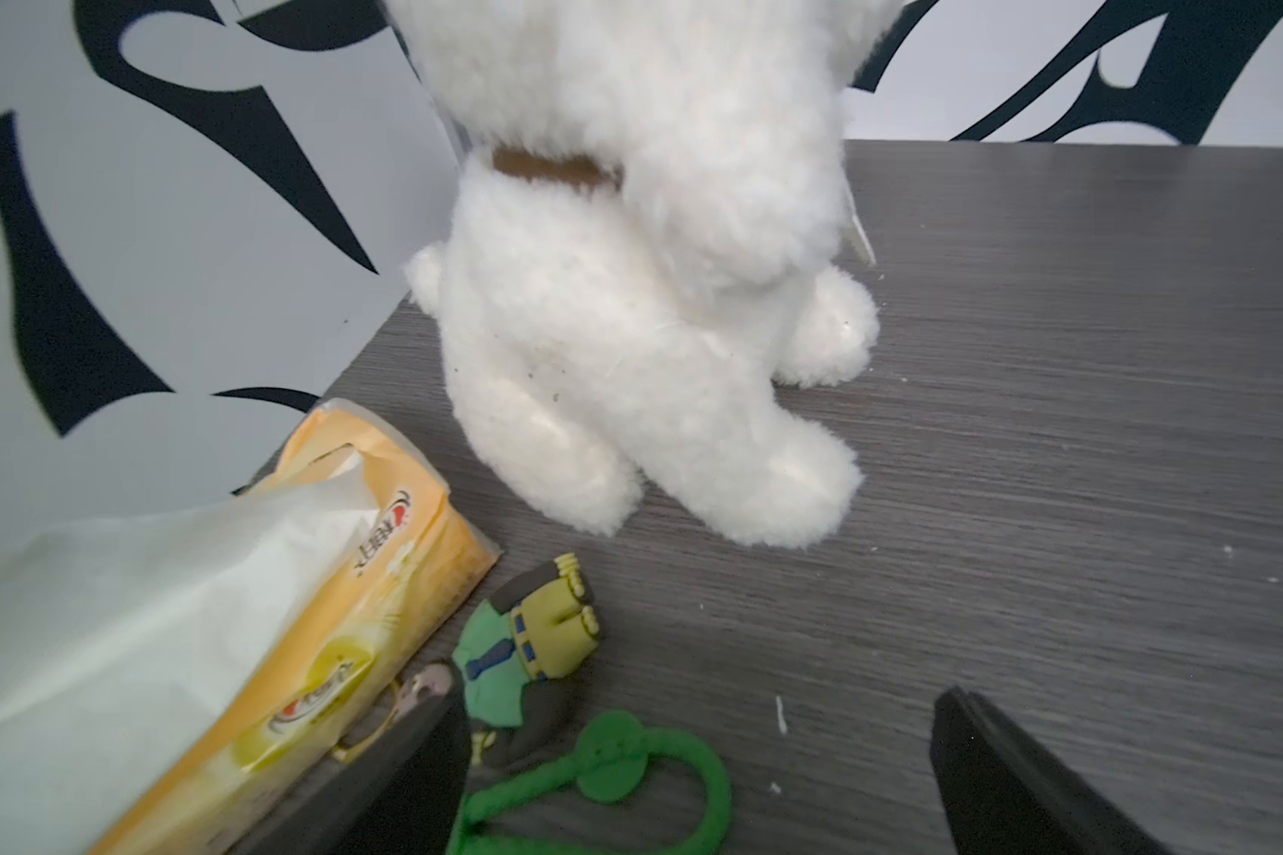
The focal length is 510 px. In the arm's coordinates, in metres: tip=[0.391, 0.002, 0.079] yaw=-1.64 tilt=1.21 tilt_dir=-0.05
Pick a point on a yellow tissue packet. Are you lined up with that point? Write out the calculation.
Yellow tissue packet: at (226, 628)
Going straight down, the gripper lands at: (703, 790)
Gap right in the image: about -0.134 m
Gap up in the image: about 0.033 m
Image right, in the arm's axes = (cos(yaw), sin(yaw)) = (cos(-1.64), sin(-1.64)) = (-0.069, -0.998)
Image up, in the arm's axes = (-sin(yaw), cos(yaw)) = (0.998, -0.069)
Move = gap right * image right + gap up * image up = -0.134 * (-0.069, -0.998) + 0.033 * (0.998, -0.069) = (0.042, 0.131) m
Target = tip + move = (0.391, 0.002) + (0.042, 0.131) = (0.433, 0.133) m
Distance to move = sqrt(0.042^2 + 0.131^2) = 0.138 m
Lined up (within 0.02 m)? 0.138 >= 0.02, so no
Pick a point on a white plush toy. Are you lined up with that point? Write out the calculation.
White plush toy: at (643, 275)
Going straight down, the gripper lands at: (703, 790)
Gap right in the image: about -0.008 m
Gap up in the image: about 0.088 m
Image right, in the arm's axes = (cos(yaw), sin(yaw)) = (cos(-1.64), sin(-1.64)) = (-0.069, -0.998)
Image up, in the arm's axes = (-sin(yaw), cos(yaw)) = (0.998, -0.069)
Move = gap right * image right + gap up * image up = -0.008 * (-0.069, -0.998) + 0.088 * (0.998, -0.069) = (0.088, 0.002) m
Target = tip + move = (0.391, 0.002) + (0.088, 0.002) = (0.479, 0.004) m
Distance to move = sqrt(0.088^2 + 0.002^2) = 0.088 m
Lined up (within 0.02 m)? 0.088 >= 0.02, so no
